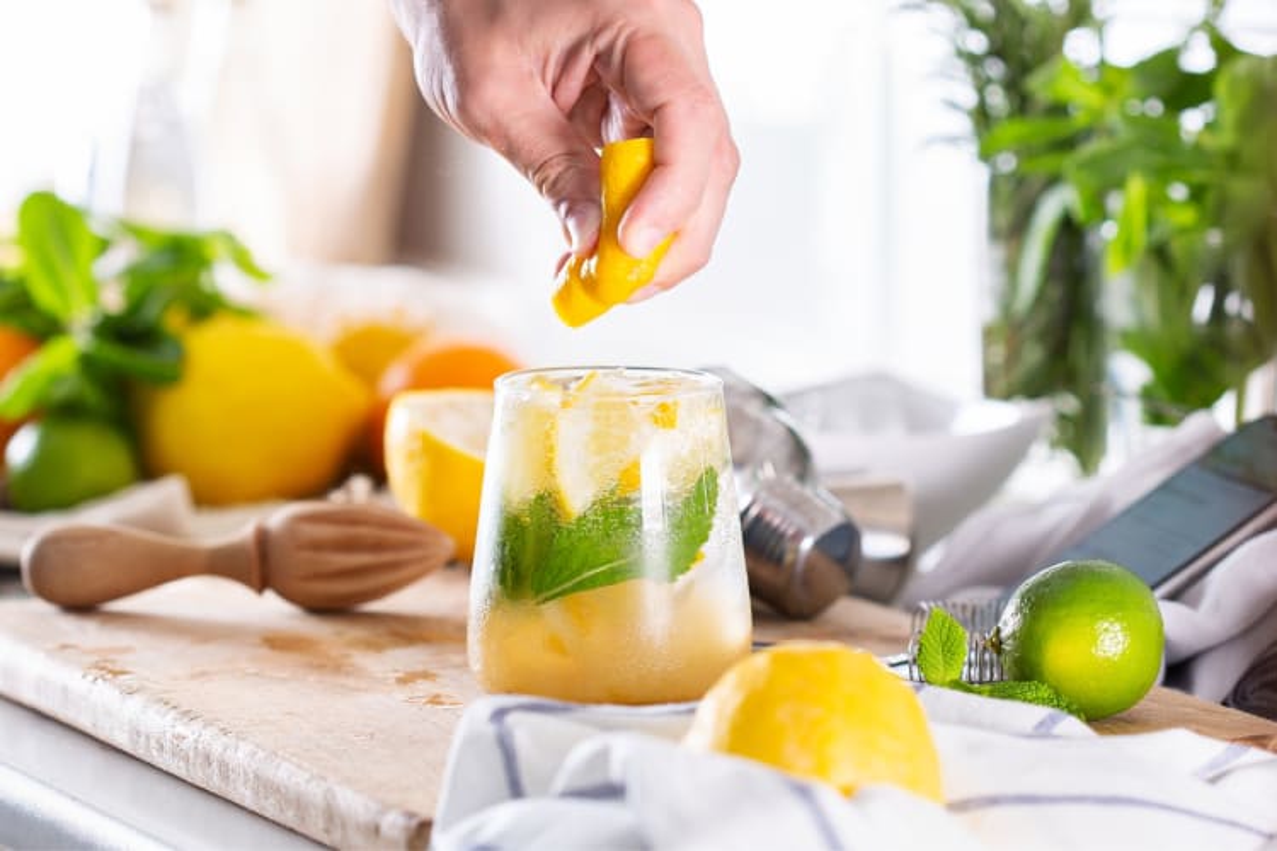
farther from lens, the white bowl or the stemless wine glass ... white bowl
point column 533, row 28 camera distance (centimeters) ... 92
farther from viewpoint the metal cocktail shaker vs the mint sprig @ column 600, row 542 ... metal cocktail shaker
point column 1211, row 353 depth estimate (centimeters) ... 133
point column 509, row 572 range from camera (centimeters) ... 80
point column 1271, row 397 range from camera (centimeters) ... 108
